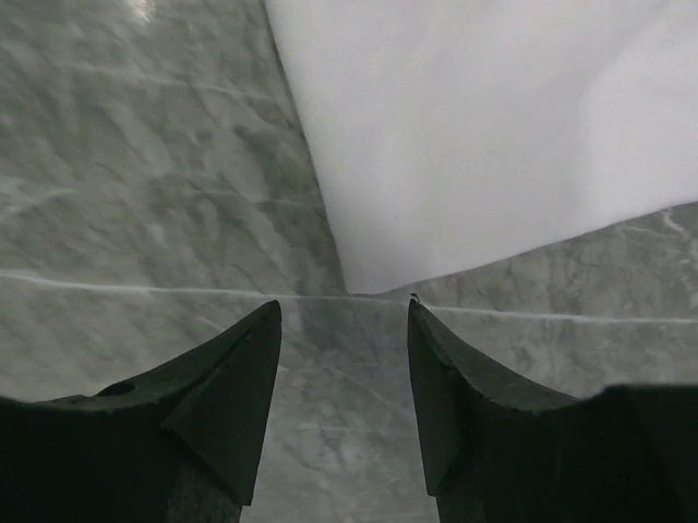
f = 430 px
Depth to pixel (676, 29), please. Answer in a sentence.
The distance between the lens and pixel (676, 29) is 0.14 m.

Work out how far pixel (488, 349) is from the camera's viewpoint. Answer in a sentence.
In camera coordinates, pixel (488, 349) has a depth of 0.20 m.

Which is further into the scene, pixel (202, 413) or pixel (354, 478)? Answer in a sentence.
Depth comparison of pixel (202, 413) and pixel (354, 478): the farther is pixel (354, 478).

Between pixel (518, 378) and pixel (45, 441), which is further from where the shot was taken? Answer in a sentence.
Comparing how far pixel (45, 441) and pixel (518, 378) are from the camera, the farther is pixel (518, 378).

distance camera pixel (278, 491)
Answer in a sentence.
The distance from the camera to pixel (278, 491) is 0.23 m.

